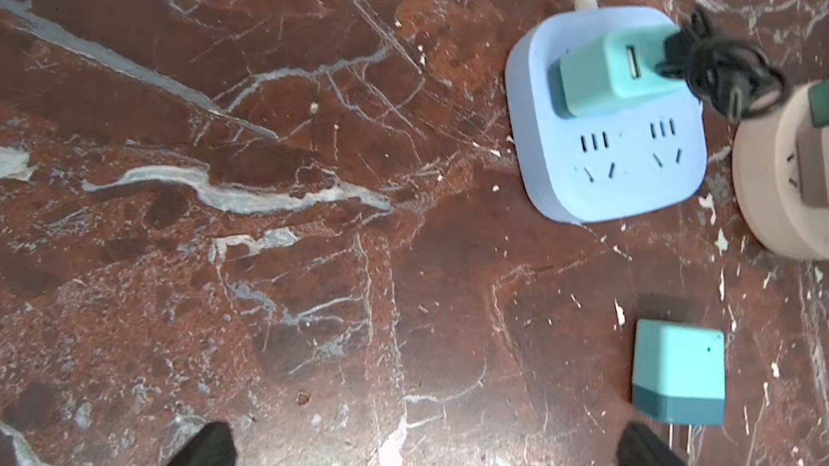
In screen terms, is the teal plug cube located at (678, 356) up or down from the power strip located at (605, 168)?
down
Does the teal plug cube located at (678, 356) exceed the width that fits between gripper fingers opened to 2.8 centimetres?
yes
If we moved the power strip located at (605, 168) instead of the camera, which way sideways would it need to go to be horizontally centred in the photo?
left
